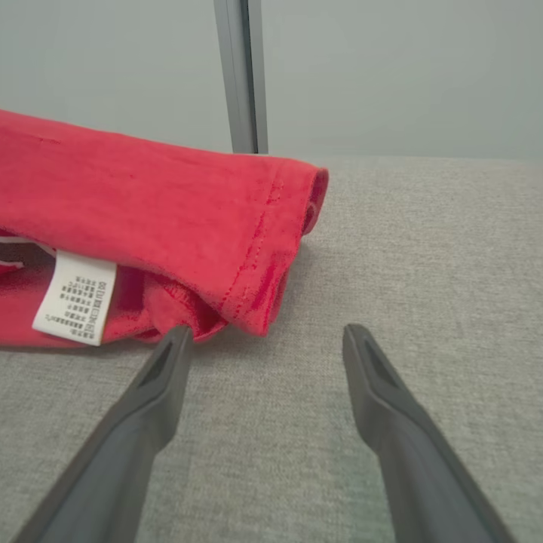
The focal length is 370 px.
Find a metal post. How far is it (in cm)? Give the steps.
Pixel: (238, 76)
Opposite edges: (223, 77), (263, 75)
Span in the image = sqrt((263 - 223)^2 + (77 - 75)^2) = 40 px
True span ≈ 6.4 cm
Distance from the camera = focal length * true span / span in the image = 370 * 6.4 / 40 = 59.2 cm
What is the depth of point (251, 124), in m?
0.64
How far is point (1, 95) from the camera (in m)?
0.67
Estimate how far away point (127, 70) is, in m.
0.60
